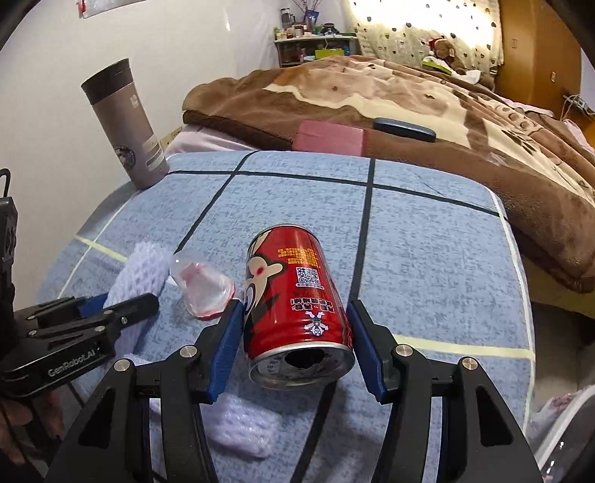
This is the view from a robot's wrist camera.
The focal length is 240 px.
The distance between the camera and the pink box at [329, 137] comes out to 30.7 cm.
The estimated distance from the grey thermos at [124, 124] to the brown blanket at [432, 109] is 73.6 cm.
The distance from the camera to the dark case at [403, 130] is 42.2 cm.
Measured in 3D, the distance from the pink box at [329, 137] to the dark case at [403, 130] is 23.2 cm.
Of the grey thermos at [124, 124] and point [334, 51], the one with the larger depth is point [334, 51].
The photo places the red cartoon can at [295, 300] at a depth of 9.6 cm.
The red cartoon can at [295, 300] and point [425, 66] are 240.7 cm apart.
